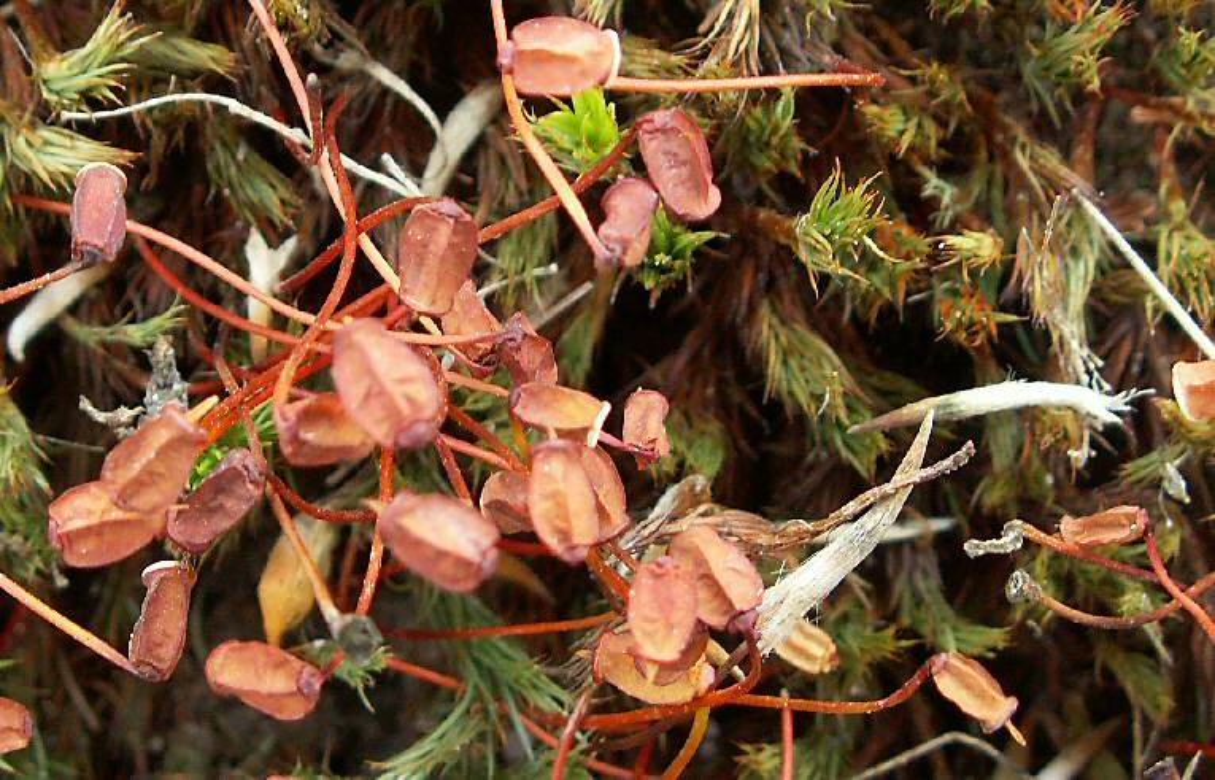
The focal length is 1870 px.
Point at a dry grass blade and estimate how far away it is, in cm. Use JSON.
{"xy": [834, 558], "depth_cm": 6.8}
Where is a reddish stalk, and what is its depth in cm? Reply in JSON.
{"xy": [186, 253], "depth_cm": 6.7}
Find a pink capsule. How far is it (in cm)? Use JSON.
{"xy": [559, 56], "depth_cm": 6.0}
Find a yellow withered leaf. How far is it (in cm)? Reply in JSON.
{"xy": [293, 577], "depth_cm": 7.3}
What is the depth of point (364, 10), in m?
0.07
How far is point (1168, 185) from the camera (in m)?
0.07
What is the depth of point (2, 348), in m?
0.07
